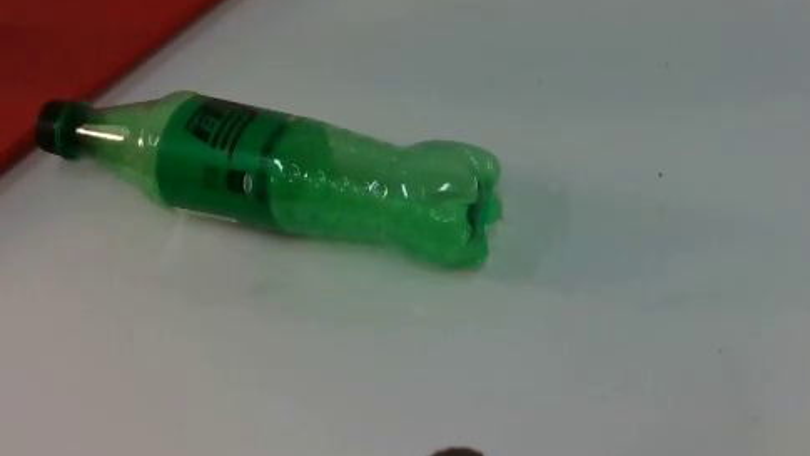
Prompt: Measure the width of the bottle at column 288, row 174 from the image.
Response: ~2.2 in

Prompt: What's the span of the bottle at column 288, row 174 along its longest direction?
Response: ~9.3 in

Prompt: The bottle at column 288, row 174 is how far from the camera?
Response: ~18.4 in

